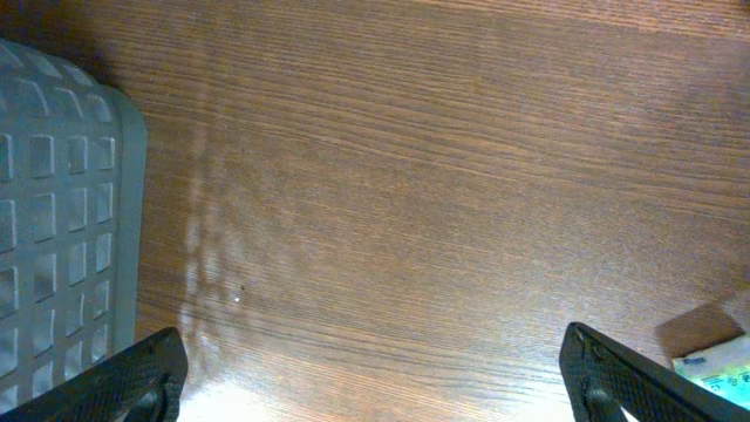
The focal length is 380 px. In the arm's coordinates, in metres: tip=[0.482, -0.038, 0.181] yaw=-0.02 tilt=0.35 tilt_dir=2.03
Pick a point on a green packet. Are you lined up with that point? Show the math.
Green packet: at (715, 367)
Spot straight below the gripper: (417, 219)
Offset right in the picture ≈ 0.209 m
Offset up in the picture ≈ -0.096 m
Picture right, in the arm's axes = (cos(yaw), sin(yaw)) = (cos(-0.02), sin(-0.02)) = (1.000, -0.020)
Picture up, in the arm's axes = (-sin(yaw), cos(yaw)) = (0.020, 1.000)
Move = offset right × picture right + offset up × picture up = 0.209 × (1.000, -0.020) + (-0.096) × (0.020, 1.000) = (0.207, -0.100) m
New position = tip + move = (0.482, -0.038) + (0.207, -0.100) = (0.689, -0.138) m
Length of the move = √(0.207² + (-0.100)²) = 0.230 m
Lined up (within 0.02 m)? 0.230 ≥ 0.02, so no
